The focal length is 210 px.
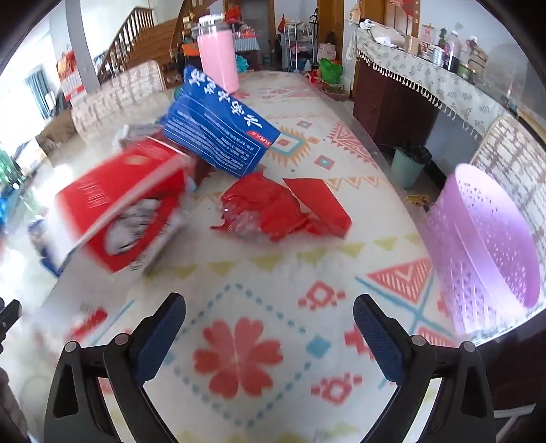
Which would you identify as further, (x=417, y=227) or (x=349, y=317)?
(x=417, y=227)

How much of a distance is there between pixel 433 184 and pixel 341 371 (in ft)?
5.595

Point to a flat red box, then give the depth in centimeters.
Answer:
(321, 204), 14.4 centimeters

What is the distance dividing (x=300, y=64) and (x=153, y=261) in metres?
3.926

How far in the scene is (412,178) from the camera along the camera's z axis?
109.1 cm

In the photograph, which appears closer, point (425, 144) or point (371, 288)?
point (371, 288)

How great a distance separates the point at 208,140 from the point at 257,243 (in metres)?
0.096

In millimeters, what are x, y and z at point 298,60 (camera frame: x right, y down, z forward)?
(488, -2964, 2607)

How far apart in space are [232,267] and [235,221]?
0.031 metres

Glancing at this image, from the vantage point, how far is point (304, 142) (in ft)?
0.715

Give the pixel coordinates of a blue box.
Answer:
[218,130]

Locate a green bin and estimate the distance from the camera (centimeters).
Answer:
(408,164), 102.0 centimeters

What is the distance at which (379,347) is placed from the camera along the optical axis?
72mm

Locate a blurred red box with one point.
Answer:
(119,208)

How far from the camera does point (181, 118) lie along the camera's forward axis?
0.146 meters

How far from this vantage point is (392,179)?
0.596 feet

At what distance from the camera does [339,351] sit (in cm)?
10.3

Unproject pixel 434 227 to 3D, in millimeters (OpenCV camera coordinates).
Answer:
(145, -6, 141)

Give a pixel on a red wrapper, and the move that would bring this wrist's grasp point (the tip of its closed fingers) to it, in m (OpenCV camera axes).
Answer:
[263,210], offset (-0.005, -0.053, 0.009)

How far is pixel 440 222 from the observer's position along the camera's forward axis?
0.134 m

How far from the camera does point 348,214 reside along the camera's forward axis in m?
0.157

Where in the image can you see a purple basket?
(485,239)

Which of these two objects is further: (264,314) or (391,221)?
(391,221)
